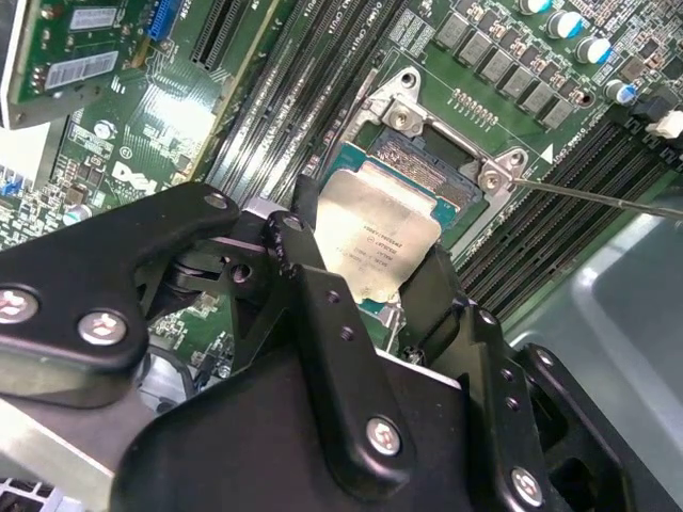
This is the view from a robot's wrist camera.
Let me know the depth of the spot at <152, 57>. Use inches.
6.3 inches
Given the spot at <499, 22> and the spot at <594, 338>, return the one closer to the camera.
the spot at <499, 22>
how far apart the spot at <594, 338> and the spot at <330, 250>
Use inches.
4.9 inches
